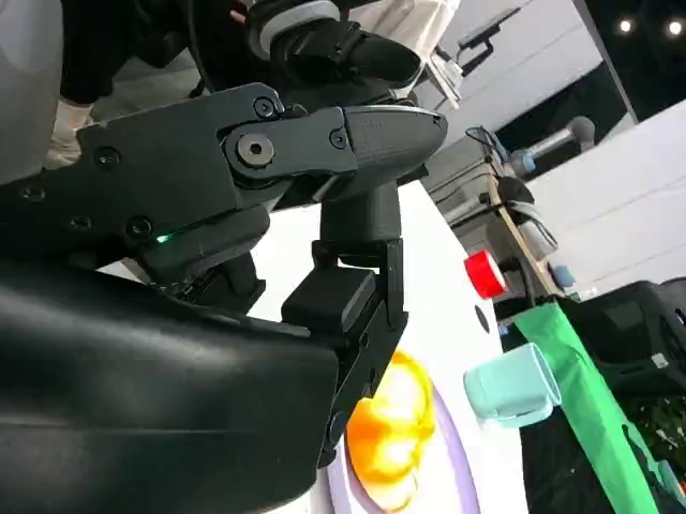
From where the camera is, is the spot at column 503, row 406 the more distant one compared to the spot at column 361, row 473? Yes
Give the depth of the bread located at column 393, row 427 relative to the camera. [m] Use a full sentence. The z-distance from the camera to the bread located at column 393, row 427 is 0.268 meters.
Find the depth of the spot at column 364, row 492. [m] Use a full sentence. The spot at column 364, row 492 is at a depth of 0.253 meters.
For this image, determine the depth of the spot at column 378, row 432. [m] Use a full sentence. From the viewpoint of this photo, the spot at column 378, row 432 is 0.262 meters away.
